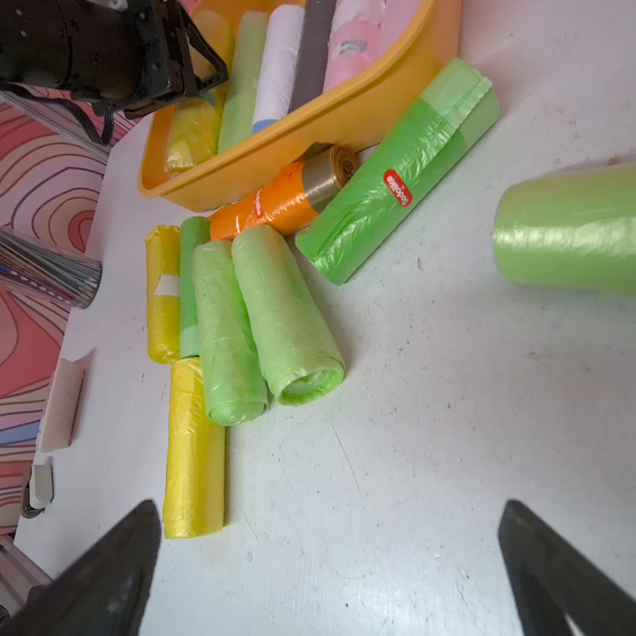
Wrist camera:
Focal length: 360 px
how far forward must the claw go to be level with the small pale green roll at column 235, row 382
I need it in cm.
15.7 centimeters
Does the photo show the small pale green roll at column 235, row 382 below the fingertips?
no
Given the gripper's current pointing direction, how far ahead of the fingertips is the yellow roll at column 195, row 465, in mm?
143 millimeters
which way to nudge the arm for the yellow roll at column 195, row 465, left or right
left
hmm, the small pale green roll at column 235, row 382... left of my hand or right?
left
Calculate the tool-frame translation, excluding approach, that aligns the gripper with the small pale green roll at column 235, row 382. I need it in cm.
7.3 centimeters to the left and 7.3 centimeters down
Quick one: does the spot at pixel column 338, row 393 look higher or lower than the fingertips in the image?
higher
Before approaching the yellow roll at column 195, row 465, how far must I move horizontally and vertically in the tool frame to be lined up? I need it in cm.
10.8 centimeters to the left and 13.8 centimeters down
